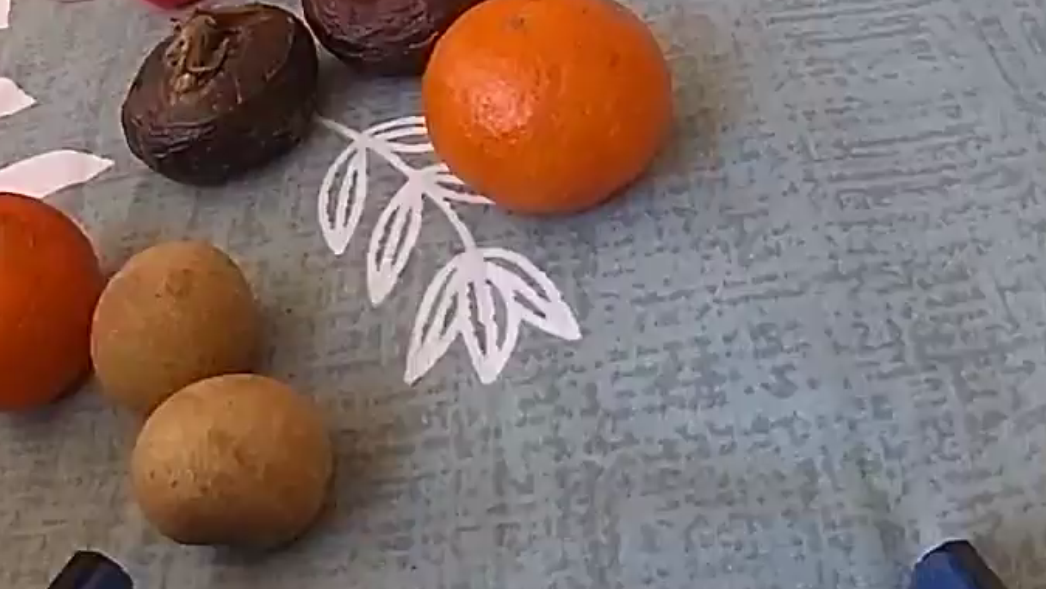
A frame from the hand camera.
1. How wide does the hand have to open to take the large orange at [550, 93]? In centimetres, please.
3.8
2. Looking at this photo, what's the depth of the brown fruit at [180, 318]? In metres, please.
0.136
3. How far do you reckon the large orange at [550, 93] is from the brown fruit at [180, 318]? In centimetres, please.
6.4
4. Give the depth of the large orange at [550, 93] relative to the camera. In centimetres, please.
14.0
